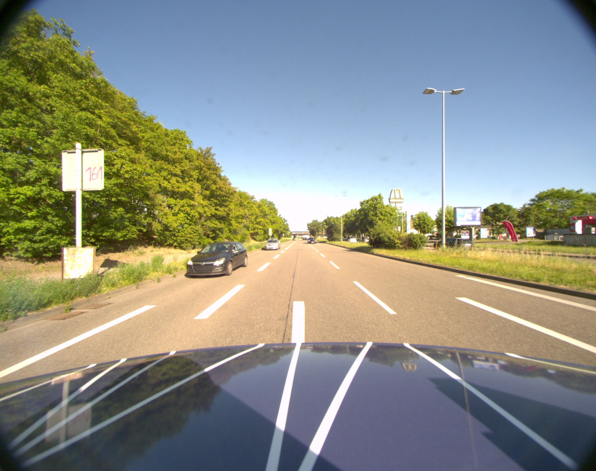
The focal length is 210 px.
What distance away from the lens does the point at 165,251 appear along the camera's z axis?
16177mm

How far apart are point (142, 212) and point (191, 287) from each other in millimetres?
11644

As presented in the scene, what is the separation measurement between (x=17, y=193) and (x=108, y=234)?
378 cm

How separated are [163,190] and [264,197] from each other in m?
51.5

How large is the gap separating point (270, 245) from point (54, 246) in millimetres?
19062

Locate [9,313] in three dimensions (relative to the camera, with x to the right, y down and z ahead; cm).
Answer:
(-540, 140, 391)

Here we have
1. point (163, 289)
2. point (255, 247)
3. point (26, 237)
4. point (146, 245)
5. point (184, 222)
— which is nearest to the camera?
point (163, 289)

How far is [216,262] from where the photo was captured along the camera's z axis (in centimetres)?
904

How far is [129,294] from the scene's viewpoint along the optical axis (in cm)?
654

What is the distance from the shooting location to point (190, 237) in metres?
18.5

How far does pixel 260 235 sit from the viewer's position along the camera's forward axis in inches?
2080

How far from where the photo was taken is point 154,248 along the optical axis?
1645cm

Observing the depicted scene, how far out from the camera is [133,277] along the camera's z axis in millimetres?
6828

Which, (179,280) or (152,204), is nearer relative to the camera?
(179,280)

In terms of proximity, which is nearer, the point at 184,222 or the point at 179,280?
the point at 179,280

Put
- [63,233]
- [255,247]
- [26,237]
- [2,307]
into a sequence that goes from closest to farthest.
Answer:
[2,307] < [26,237] < [63,233] < [255,247]

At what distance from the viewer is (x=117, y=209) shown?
11.4 m

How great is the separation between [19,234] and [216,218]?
20177mm

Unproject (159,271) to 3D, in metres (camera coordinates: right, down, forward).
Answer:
(-5.85, 1.40, 8.78)

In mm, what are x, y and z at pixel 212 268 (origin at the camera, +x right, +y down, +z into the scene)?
(-3765, 1313, 9091)

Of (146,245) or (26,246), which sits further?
(146,245)

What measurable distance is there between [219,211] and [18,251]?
17331 mm

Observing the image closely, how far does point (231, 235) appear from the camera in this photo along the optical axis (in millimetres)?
33993
